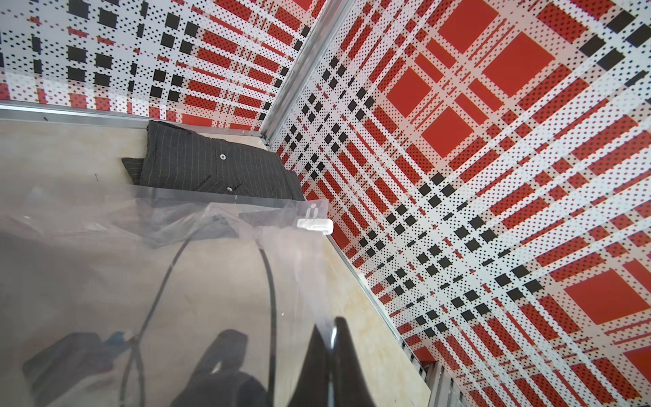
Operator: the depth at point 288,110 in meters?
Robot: 0.661
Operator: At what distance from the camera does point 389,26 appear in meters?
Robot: 0.488
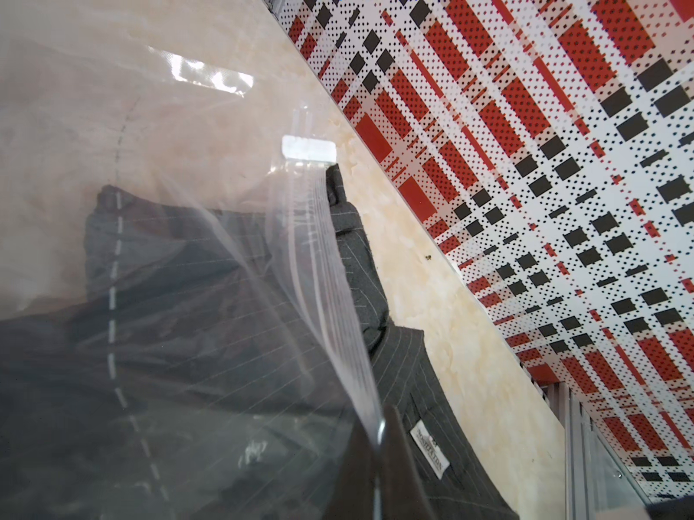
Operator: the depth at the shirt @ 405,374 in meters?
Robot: 0.247
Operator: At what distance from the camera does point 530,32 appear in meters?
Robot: 0.301
